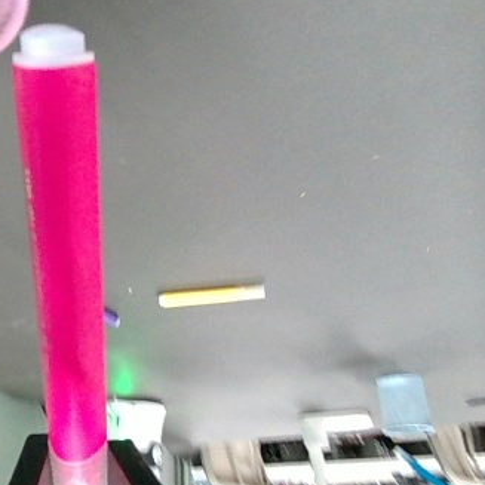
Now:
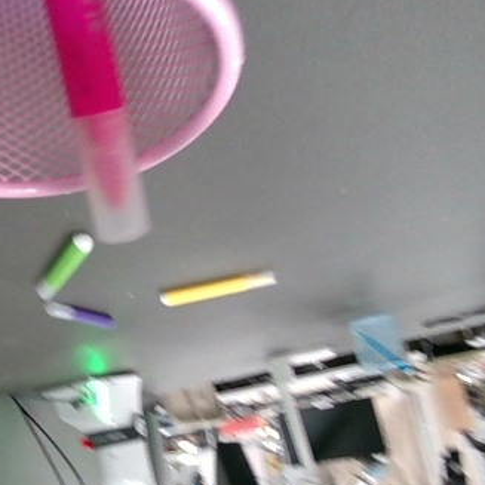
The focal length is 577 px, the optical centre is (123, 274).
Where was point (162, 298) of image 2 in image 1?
[160, 299]
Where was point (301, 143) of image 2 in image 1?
[243, 131]
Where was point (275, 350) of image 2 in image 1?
[308, 407]
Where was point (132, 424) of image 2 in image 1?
[150, 453]
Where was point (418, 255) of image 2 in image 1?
[419, 294]
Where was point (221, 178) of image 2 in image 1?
[181, 161]
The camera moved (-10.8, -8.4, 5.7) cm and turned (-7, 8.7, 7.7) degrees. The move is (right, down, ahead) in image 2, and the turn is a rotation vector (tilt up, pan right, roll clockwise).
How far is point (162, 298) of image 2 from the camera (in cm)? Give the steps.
In image 1: (160, 299)
Lens distortion: small
With the camera's turn undone = (160, 299) rotated by (7, -8.7, -7.7) degrees = (71, 229)
Shift in x = 71 - 162 = -91 px
Pixels from centre = 71 - 123 = -52 px
Depth = (focal length · move right - pixels from centre · move ahead) / shift = (577 · (-10.8) - (-52) · 5.7) / (-91) = (-6231.6 - (-296.4)) / (-91) = -5935.2 / (-91) = 65.2 cm
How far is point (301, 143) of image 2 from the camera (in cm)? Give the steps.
In image 1: (243, 131)
Lens distortion: small
With the camera's turn undone = (243, 131) rotated by (7, -8.7, -7.7) degrees = (131, 47)
Shift in x = 131 - 301 = -170 px
Pixels from centre = 131 - 123 = 8 px
Depth = (focal length · move right - pixels from centre · move ahead) / shift = (577 · (-10.8) - 8 · 5.7) / (-170) = (-6231.6 - 45.6) / (-170) = -6277.2 / (-170) = 36.9 cm
